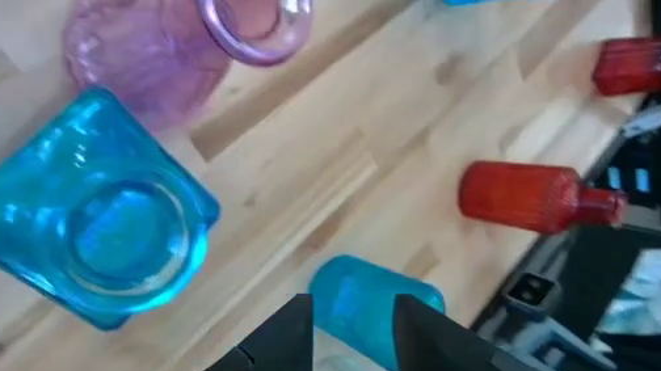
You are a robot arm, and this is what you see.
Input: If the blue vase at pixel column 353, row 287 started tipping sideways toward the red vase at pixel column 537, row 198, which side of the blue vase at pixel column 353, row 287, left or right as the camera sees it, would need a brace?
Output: Right.
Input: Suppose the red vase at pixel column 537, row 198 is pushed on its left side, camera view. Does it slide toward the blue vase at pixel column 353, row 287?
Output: No.
